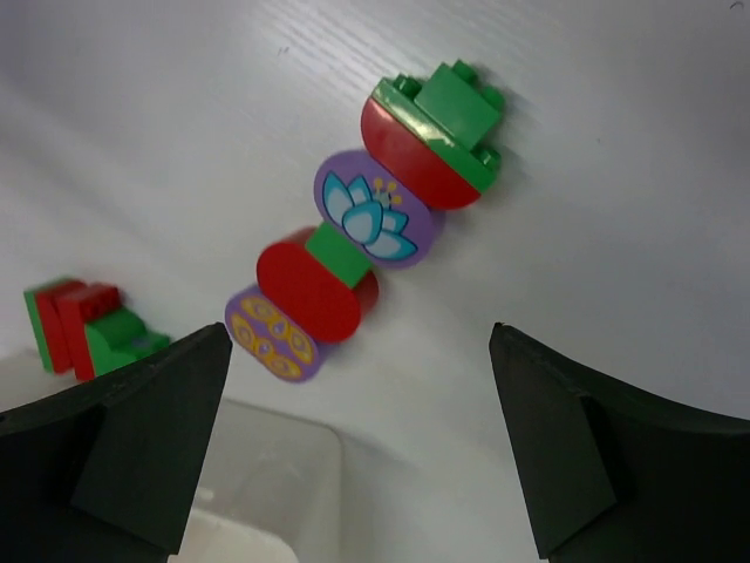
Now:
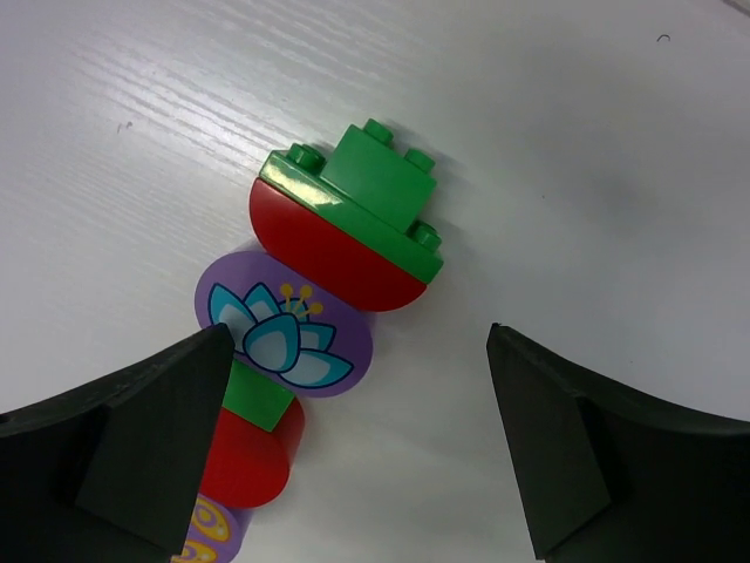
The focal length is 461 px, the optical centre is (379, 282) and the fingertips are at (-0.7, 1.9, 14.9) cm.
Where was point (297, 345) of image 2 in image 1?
[379, 226]
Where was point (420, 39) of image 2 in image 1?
out of view
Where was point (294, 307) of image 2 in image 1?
[382, 197]
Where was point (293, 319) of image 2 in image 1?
[379, 205]
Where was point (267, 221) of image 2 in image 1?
[371, 130]
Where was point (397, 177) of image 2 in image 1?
[472, 108]
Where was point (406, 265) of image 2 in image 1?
[467, 177]
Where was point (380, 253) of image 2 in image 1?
[449, 165]
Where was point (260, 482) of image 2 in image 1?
[339, 324]
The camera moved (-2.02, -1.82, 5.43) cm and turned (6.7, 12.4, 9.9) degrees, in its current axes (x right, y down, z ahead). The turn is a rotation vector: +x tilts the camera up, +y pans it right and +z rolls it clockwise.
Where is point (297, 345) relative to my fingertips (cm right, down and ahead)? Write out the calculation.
Match in image 1: (379, 226)
Lens distortion: small
Corrected for the turn = (379, 226) rotated by (-6.7, -12.4, -9.9) degrees = (273, 289)
Shift in y = 289 - 345 = -56 px
Pixels from centre = 289 - 282 = 7 px
Depth = (focal length * move down - pixels from centre * move ahead) / shift = (461 * (-1.82) - 7 * 5.43) / (-56) = (-839.02 - 38.01) / (-56) = -877.03 / (-56) = 15.7 cm
Right of the camera = (x - centre x) * depth / focal length = (297 - 379) * 15.7 / 461 = -2.8 cm
Down from the camera = (y - centre y) * depth / focal length = (345 - 282) * 15.7 / 461 = 2.1 cm
From the fingertips = (right, down, depth) - fingertips = (-2.8, 2.1, 15.7) - (-0.7, 1.9, 14.9) = (-2.1, 0.2, 0.8) cm
Is that point where the fingertips would close? maybe
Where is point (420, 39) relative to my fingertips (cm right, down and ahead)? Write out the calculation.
Match in image 1: out of view, so can't triangulate
Estimated depth: about 15.5 cm
Right of the camera = (x - centre x) * depth / focal length = (420 - 379) * 15.5 / 461 = 1.4 cm
Down from the camera = (y - centre y) * depth / focal length = (39 - 282) * 15.5 / 461 = -8.2 cm
From the fingertips = (right, down, depth) - fingertips = (1.4, -8.2, 15.5) - (-0.7, 1.9, 14.9) = (2.1, -10.1, 0.6) cm
Is that point where the fingertips would close? no
